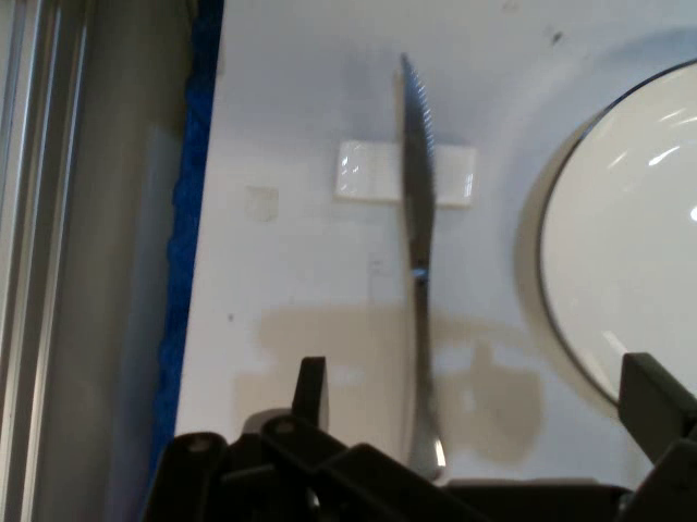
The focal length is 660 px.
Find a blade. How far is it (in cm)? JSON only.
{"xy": [417, 146], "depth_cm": 34.5}
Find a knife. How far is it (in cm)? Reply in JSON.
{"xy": [427, 457], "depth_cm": 35.8}
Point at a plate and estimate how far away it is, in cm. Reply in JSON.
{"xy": [618, 236], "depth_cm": 33.1}
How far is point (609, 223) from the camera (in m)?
0.331
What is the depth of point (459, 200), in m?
0.339
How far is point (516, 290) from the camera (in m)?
0.349
